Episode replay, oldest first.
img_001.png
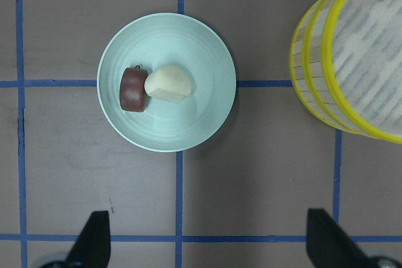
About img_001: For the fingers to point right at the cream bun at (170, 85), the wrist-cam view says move up.
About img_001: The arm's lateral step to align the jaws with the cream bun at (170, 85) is 27 mm left.
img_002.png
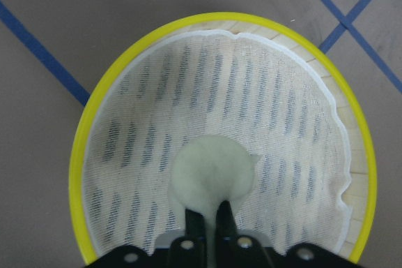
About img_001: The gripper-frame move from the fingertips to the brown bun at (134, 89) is 78 mm left, 43 mm up and 294 mm forward.
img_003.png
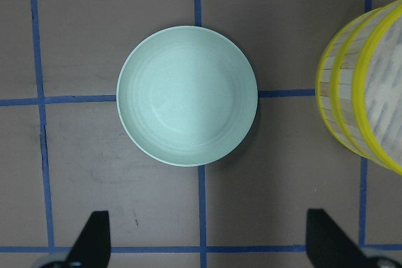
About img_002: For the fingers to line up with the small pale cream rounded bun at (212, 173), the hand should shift 3 mm right.
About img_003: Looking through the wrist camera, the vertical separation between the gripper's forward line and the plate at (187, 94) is 34 mm up.
